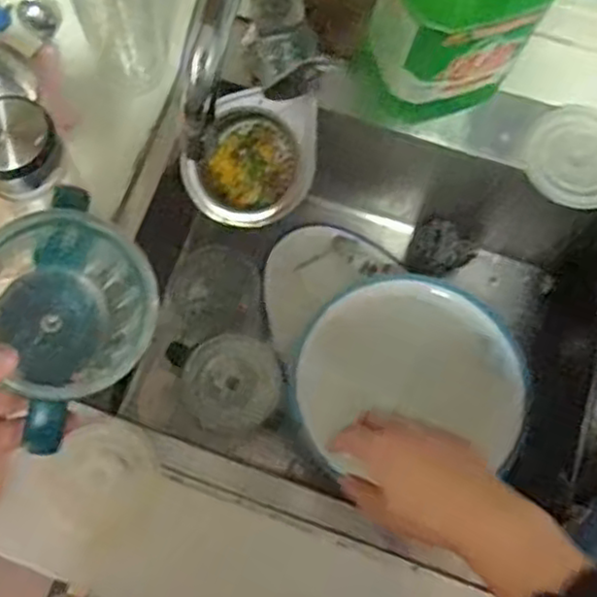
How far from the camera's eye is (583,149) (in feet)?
2.30

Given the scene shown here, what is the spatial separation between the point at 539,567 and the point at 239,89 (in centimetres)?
48.1

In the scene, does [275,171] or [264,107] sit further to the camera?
[275,171]

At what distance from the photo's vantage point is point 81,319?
0.42 meters

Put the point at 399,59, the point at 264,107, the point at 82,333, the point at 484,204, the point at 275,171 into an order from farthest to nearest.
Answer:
the point at 484,204
the point at 275,171
the point at 264,107
the point at 399,59
the point at 82,333

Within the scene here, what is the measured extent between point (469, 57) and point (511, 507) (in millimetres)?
359

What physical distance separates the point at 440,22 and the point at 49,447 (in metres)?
0.42

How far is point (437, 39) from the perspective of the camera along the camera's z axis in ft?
1.87

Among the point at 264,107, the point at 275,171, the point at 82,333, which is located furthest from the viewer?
the point at 275,171

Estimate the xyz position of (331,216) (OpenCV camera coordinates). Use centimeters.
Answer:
(4.2, -10.9, 94.3)

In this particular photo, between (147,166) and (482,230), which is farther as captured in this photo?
(482,230)

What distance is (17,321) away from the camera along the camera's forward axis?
0.41 meters

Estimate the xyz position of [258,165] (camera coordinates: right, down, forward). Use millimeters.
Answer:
(-44, -146, 769)

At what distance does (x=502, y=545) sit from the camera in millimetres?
431

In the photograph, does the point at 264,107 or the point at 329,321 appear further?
the point at 329,321

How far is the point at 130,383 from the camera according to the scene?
2.667ft

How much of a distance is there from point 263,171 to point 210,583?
1.554 feet

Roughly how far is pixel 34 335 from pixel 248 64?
1.380 ft

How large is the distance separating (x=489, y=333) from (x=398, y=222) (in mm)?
226

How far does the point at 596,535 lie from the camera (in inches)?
24.06

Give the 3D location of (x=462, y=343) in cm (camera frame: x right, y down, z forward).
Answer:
(17.4, 4.6, 79.8)

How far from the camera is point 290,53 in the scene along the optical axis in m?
0.62

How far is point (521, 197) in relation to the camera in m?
0.84
